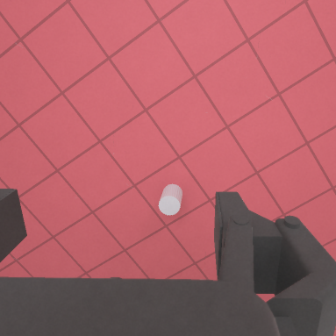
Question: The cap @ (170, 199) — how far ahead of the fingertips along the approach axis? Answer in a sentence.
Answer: Depth-wise, along the approach, the cap @ (170, 199) lies in front of the fingers by 0.128 m.

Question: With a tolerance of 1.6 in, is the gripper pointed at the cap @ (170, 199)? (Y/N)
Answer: N

